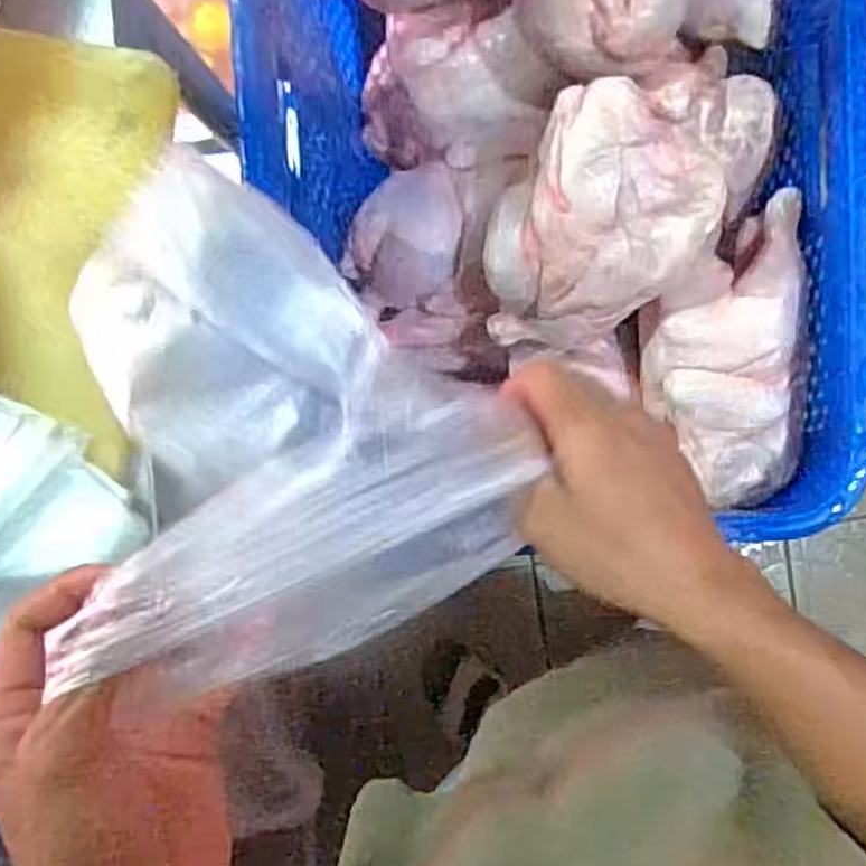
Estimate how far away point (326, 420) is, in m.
0.342
